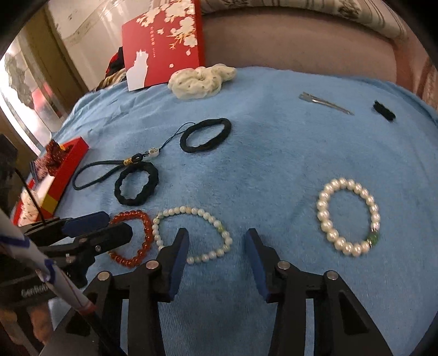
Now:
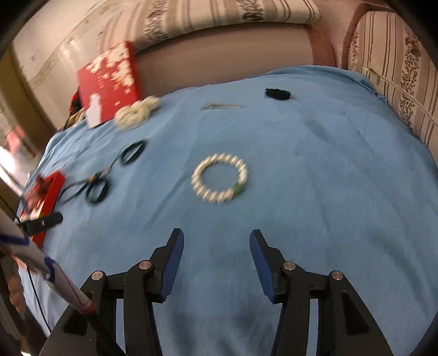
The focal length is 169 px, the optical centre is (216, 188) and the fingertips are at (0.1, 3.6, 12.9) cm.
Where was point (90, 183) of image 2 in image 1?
[126, 166]
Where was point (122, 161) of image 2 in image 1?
[185, 145]
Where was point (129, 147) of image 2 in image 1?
[197, 125]
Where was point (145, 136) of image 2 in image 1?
[222, 115]
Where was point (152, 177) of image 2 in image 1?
[246, 186]
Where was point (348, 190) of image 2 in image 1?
out of view
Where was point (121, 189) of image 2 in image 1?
[185, 190]
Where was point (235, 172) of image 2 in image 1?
[367, 212]
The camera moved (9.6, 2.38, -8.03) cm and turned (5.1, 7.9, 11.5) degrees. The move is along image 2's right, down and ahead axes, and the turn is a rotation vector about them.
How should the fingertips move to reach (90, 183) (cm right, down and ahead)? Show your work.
Same point in image 1: (126, 166)
Lens distortion: too large to triangulate
Depth ≈ 25.0 cm
Right of the camera ≈ -23.5 cm
Down from the camera ≈ -1.1 cm
From the fingertips = (right, down, depth) − fingertips = (-23.5, -1.1, 25.0) − (0.1, 3.6, 12.9) = (-23.6, -4.7, 12.1) cm
Would closing now pinch that exact spot? no
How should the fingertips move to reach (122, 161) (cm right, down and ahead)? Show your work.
Same point in image 1: (185, 145)
Lens distortion: too large to triangulate
Depth ≈ 25.7 cm
Right of the camera ≈ -16.2 cm
Down from the camera ≈ -4.7 cm
From the fingertips = (right, down, depth) − fingertips = (-16.2, -4.7, 25.7) − (0.1, 3.6, 12.9) = (-16.3, -8.3, 12.8) cm
Would closing now pinch that exact spot? no
